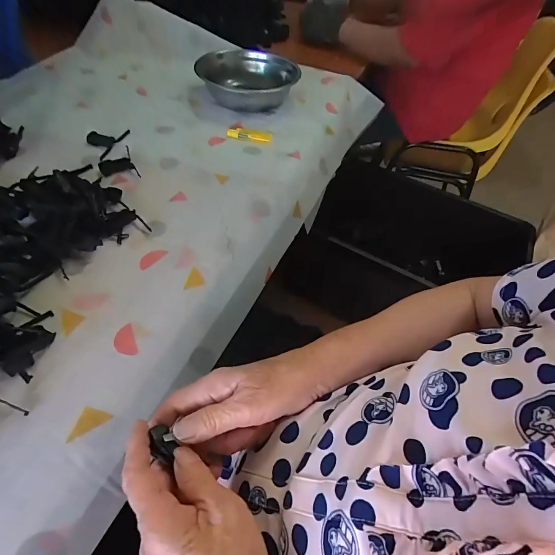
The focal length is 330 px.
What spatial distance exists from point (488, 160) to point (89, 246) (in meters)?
1.09

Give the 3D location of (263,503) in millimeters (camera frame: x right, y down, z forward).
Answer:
(-11, 168, 245)

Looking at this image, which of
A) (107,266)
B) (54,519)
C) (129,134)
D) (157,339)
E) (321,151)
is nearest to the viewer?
(54,519)

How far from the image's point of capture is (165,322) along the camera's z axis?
1.157 ft

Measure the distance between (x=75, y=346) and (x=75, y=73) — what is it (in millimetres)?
649

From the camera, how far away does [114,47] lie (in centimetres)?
71.7

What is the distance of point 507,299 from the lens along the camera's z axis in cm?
29.1

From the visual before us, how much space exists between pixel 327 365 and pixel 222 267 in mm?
195

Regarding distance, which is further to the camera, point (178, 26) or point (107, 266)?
point (178, 26)

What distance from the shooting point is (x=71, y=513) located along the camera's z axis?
25.2 centimetres

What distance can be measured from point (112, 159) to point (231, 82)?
13.33 inches

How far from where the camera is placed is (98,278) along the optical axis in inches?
15.12

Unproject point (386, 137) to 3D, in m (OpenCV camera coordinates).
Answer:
(0.327, -0.418, 0.983)

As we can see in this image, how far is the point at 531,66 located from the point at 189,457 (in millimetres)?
1259

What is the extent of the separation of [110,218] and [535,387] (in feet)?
1.50

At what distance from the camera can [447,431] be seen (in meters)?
0.20

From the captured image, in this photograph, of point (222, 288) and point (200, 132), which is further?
point (200, 132)

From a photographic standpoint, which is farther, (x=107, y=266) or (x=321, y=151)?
(x=321, y=151)

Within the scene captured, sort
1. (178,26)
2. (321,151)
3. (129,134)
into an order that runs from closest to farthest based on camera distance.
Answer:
1. (129,134)
2. (321,151)
3. (178,26)

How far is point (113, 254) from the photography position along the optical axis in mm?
405

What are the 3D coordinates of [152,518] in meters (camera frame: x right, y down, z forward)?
(-0.077, 0.148, 0.202)

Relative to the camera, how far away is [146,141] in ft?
1.82

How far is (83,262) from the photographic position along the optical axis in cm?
39.4
